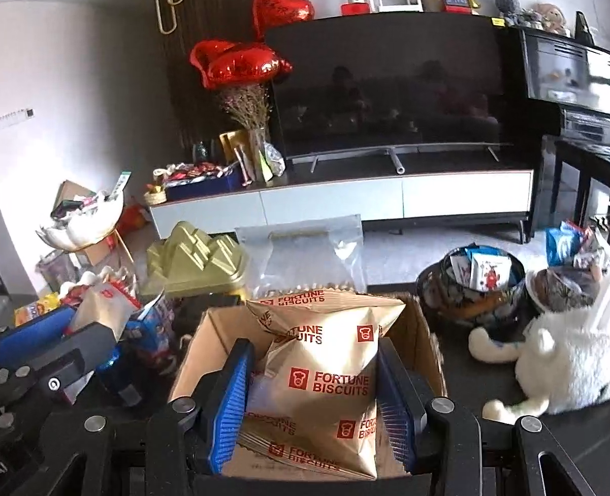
how far away is the surface at (x=134, y=457) from the camera in this shot
Roughly is fine.
=> About 0.06 metres
Find the real distance, not the image one, between the surface at (x=134, y=457) and the surface at (x=115, y=72). Roughly is fine.
=> About 3.46 metres
Judge whether the surface at (x=250, y=108) lies more than 3 metres away from the camera. (Y/N)
=> N
What's the depth of the surface at (x=432, y=441) in this frame? Roughly is fine.
=> About 0.07 metres
How far from the camera would you say the surface at (x=450, y=419) is? Roughly is fine.
=> About 0.07 metres
I need the actual distance from the surface at (x=432, y=441) to the surface at (x=250, y=108), not the on-screen one. Roughly is fine.
=> About 1.61 metres
Need depth of the surface at (x=182, y=377) from the camera. Roughly is fine.
=> About 0.26 metres
